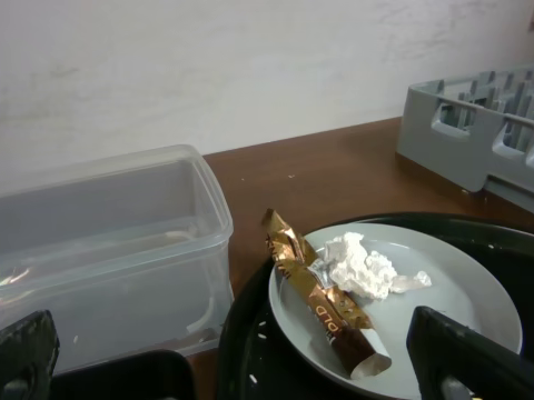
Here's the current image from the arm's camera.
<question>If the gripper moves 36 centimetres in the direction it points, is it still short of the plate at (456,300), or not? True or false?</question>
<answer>false</answer>
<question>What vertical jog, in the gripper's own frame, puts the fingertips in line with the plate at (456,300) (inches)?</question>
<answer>5.5 down</answer>
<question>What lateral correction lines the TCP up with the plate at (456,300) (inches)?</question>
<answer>7.5 to the right</answer>
